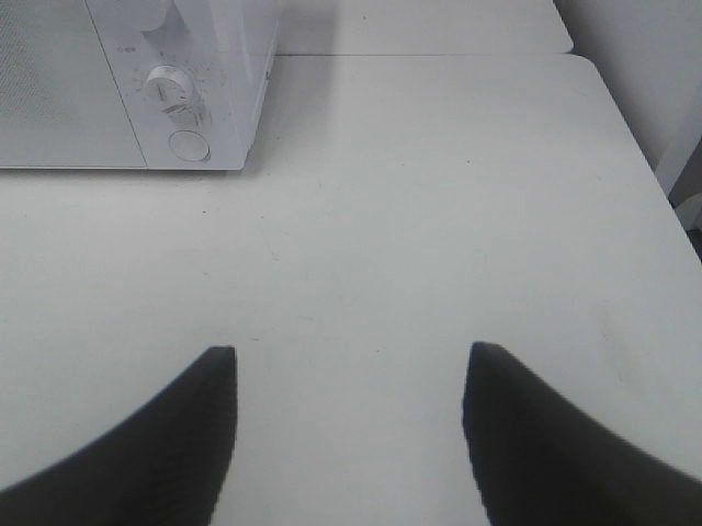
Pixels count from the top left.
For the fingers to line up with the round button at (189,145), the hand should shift 14.1 centimetres left.
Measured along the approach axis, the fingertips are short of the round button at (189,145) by 40.8 centimetres.
